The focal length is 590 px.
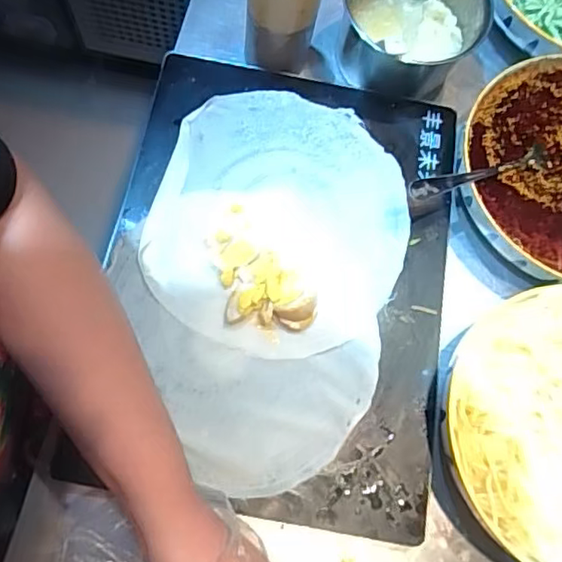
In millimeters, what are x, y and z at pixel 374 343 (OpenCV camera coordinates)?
(80, 51, 515)

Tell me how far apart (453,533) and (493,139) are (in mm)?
344

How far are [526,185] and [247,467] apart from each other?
1.132ft

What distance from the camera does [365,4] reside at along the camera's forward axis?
23.32 inches

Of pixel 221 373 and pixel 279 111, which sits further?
pixel 279 111

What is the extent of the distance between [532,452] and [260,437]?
211mm

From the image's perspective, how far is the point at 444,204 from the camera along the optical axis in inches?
22.08

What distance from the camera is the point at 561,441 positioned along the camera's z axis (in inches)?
18.53

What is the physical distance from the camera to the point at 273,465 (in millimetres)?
487

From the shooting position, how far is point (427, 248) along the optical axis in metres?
0.540

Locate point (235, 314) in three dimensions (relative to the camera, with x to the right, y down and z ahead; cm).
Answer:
(-3.8, 2.6, 49.2)

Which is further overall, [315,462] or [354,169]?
[354,169]

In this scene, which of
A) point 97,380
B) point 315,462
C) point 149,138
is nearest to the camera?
point 97,380

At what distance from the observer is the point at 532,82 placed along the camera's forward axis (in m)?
0.554

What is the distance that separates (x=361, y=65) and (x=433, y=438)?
355mm

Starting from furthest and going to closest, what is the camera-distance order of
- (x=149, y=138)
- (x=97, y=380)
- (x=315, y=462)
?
(x=149, y=138) → (x=315, y=462) → (x=97, y=380)

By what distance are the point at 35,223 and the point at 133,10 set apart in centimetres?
93.9

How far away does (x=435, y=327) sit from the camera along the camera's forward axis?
1.721 feet

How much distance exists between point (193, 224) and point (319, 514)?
258mm

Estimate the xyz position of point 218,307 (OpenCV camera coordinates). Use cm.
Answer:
(-5.4, 2.1, 50.7)

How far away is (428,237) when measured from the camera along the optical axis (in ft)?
1.781

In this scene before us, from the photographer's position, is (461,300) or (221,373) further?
(461,300)

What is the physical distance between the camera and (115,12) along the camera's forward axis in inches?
44.30
